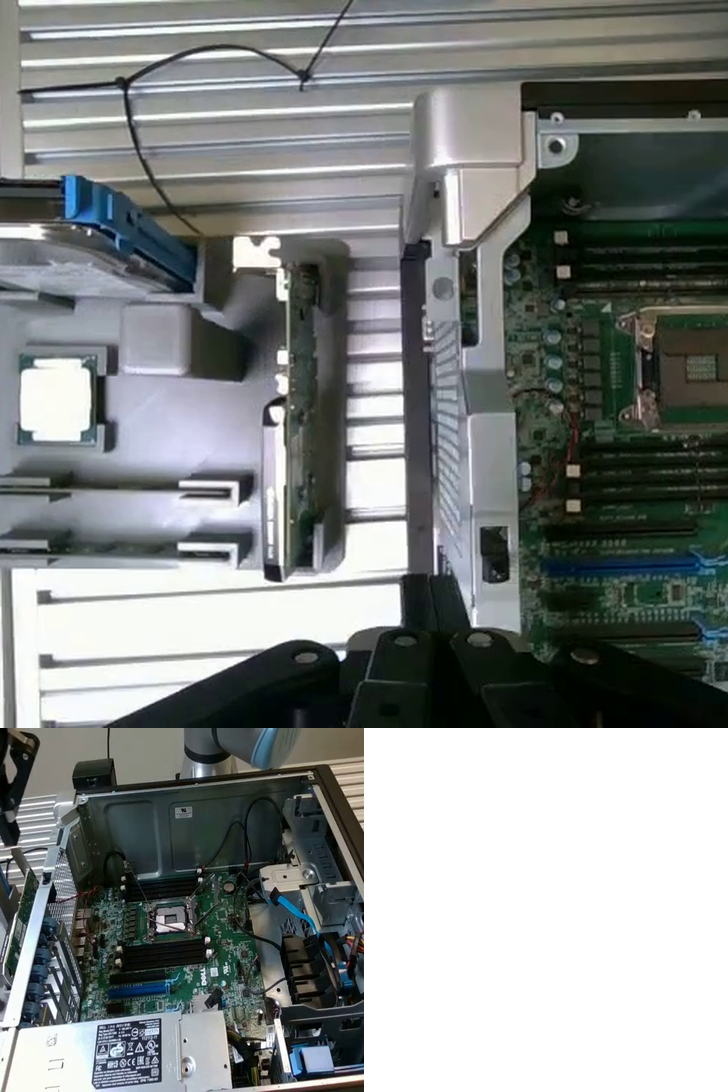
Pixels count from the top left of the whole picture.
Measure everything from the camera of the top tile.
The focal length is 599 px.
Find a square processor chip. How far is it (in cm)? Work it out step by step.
Position in the image: (58, 401)
Opposite edges: (59, 444), (61, 356)
Span in pixels = sqrt((61 - 59)^2 + (444 - 356)^2) = 88 px
Physical span ≈ 5.3 cm
Depth = focal length * physical span / span in pixels = 599 * 5.3 / 88 = 36.1 cm
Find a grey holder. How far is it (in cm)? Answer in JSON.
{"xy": [144, 503], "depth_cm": 36.6}
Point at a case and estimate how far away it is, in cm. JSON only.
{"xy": [452, 169], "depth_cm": 21.5}
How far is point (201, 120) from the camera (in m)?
0.385
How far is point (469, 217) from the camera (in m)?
0.215
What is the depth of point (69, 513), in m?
0.366
